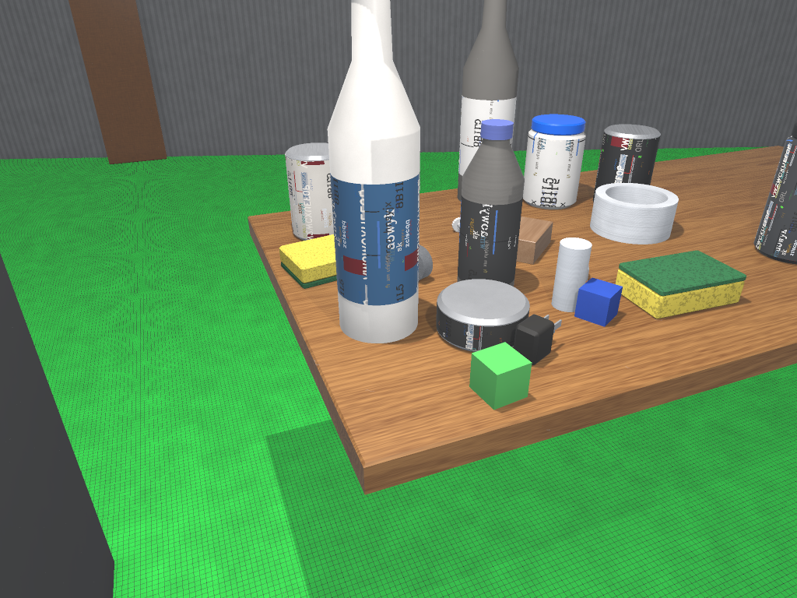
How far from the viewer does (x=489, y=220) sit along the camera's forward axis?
556mm

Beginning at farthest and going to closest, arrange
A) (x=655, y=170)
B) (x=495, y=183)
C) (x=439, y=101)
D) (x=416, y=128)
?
(x=439, y=101)
(x=655, y=170)
(x=495, y=183)
(x=416, y=128)

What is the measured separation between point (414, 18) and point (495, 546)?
2863 millimetres

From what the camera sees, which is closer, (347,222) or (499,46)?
(347,222)

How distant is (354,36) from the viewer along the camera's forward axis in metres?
0.431

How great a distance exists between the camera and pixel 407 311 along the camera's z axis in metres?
0.525

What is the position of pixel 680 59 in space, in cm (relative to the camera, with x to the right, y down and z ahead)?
(160.7, -136.3, 327.8)

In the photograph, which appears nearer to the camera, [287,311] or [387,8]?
[387,8]

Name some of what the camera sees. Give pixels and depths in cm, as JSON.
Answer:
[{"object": "can", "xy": [627, 155], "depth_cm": 78.1}, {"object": "block", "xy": [533, 239], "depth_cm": 66.7}]

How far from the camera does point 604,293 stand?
21.43 inches

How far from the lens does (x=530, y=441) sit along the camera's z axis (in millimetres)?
450

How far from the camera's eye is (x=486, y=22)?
0.756 metres

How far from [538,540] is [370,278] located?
778 millimetres

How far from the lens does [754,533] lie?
1.067 m

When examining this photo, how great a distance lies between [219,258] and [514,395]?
1876 millimetres

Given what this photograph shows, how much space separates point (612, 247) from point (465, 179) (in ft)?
0.852

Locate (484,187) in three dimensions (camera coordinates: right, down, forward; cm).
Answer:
(8.1, -10.5, 54.2)

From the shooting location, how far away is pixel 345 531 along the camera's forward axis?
3.532 feet
